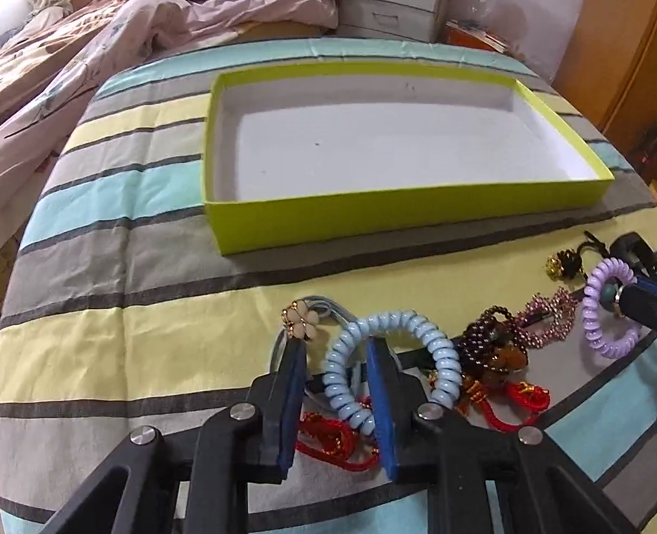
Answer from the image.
Which is the more faraway one, the spot at (354, 112) or the spot at (330, 284)? the spot at (354, 112)
Let me know how far beyond the spot at (414, 408) the spot at (176, 394) sits along the viewing direction. 41 millimeters
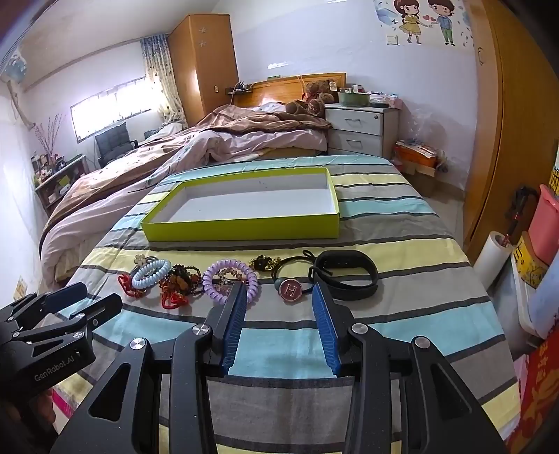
Which is the more faraway one, the spot at (117, 304) or the spot at (419, 251)? the spot at (419, 251)
Let me know how far beyond the spot at (138, 197) the spot at (139, 115) sits along the viewing direction. 1484 millimeters
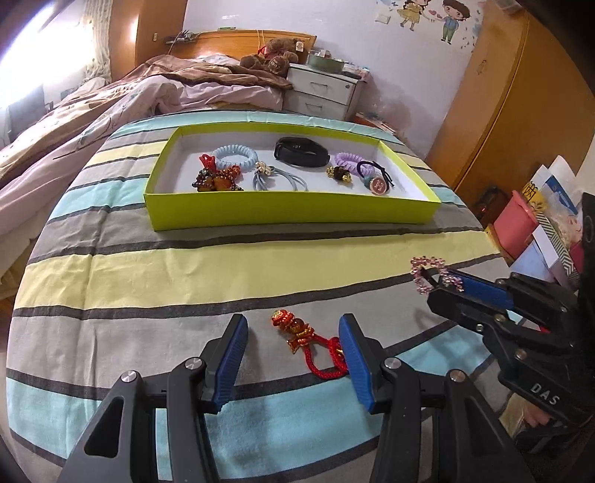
Which is the more faraway one, the spot at (143, 202) or the spot at (255, 121)? the spot at (255, 121)
